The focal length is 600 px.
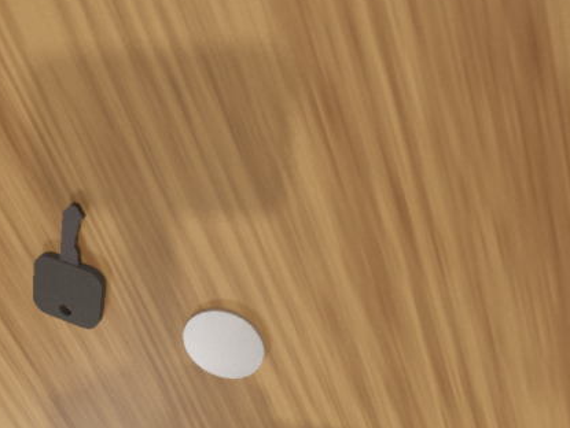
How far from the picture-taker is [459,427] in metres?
0.162

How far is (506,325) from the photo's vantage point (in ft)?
0.473

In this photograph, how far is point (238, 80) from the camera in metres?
0.131

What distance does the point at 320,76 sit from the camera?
0.416 ft

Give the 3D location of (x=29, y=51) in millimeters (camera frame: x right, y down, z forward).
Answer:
(-60, -39, 139)

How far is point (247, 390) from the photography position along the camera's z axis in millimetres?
174

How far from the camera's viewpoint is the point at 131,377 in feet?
0.601

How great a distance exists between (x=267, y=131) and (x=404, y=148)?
3.0 centimetres

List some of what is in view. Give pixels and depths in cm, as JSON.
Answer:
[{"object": "coin", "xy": [224, 342], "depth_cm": 16.5}, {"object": "key", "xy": [69, 279], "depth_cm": 16.6}]

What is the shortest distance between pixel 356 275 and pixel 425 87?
0.159 feet

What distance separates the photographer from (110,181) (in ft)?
0.496

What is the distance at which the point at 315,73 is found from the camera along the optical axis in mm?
127

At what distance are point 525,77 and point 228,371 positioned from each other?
0.107 metres

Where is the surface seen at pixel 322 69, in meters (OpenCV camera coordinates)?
(0.008, -0.030, 0.126)
